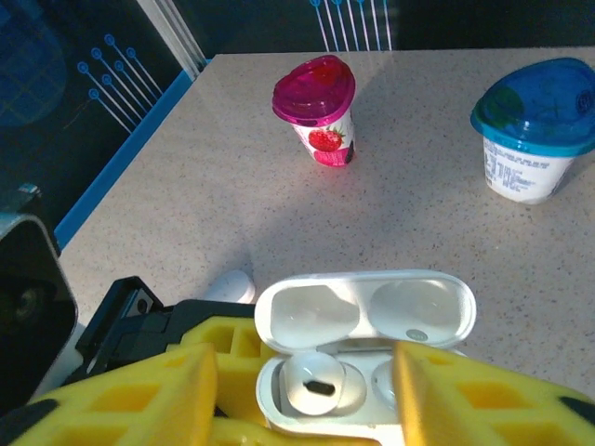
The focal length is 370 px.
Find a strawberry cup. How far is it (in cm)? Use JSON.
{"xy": [312, 98], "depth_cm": 39.0}
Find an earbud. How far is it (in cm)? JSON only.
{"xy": [323, 386], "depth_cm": 9.0}
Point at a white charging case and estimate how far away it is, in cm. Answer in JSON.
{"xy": [350, 316], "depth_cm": 10.0}
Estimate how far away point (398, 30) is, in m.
0.537
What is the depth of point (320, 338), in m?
0.101
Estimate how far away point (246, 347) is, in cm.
11.6
